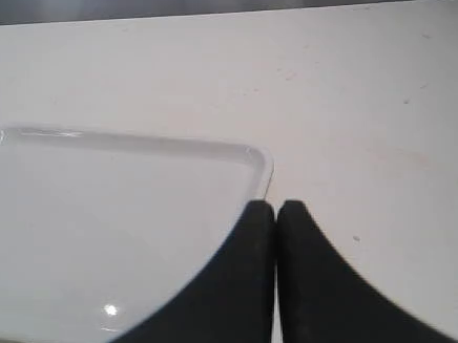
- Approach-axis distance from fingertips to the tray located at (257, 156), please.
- 29 cm from the fingertips.
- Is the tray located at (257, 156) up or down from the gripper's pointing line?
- Go down.
